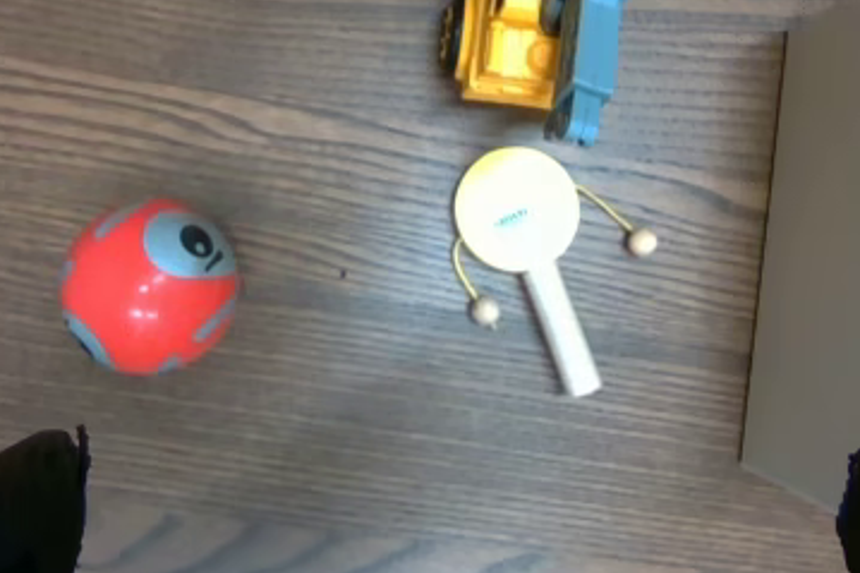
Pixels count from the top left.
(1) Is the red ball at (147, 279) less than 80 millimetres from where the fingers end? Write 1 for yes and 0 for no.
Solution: 0
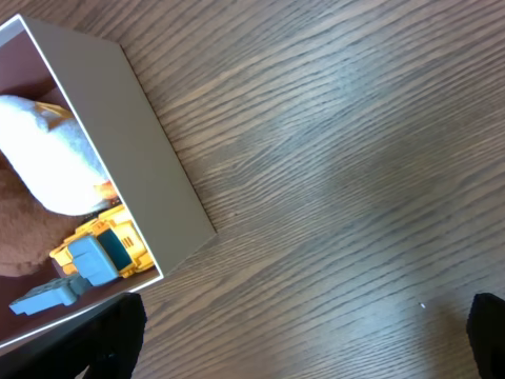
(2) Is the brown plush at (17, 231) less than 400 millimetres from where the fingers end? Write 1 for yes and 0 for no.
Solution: 1
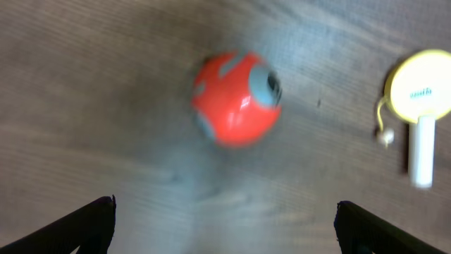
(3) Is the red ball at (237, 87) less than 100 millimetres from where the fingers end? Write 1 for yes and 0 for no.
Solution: 1
